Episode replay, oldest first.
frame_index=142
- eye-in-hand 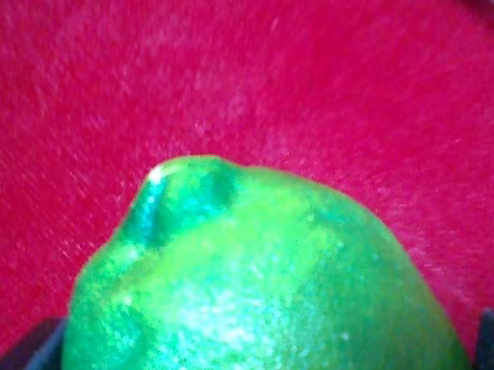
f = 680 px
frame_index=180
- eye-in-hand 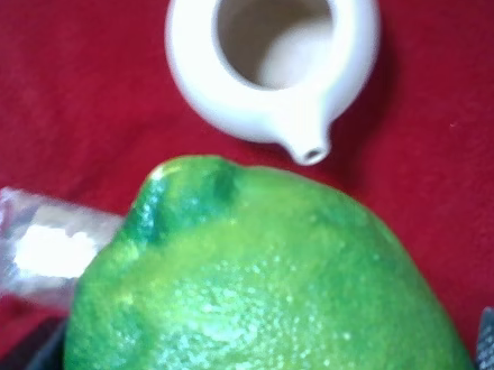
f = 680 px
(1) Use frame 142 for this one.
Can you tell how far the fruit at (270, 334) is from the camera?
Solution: It's 8.8 cm away.
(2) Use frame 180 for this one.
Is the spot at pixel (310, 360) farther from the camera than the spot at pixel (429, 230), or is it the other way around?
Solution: The spot at pixel (429, 230) is the farther one.
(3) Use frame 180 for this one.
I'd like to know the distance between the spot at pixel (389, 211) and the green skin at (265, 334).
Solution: The distance is about 25.1 cm.
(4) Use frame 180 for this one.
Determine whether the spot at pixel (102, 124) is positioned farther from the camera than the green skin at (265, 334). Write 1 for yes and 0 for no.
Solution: 1
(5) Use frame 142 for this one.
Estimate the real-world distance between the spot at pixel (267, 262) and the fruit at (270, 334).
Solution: They're about 1.0 cm apart.
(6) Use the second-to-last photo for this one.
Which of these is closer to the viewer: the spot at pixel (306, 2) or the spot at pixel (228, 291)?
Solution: The spot at pixel (228, 291) is closest.
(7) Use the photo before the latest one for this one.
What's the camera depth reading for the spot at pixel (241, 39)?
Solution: Estimated at 19.0 cm.
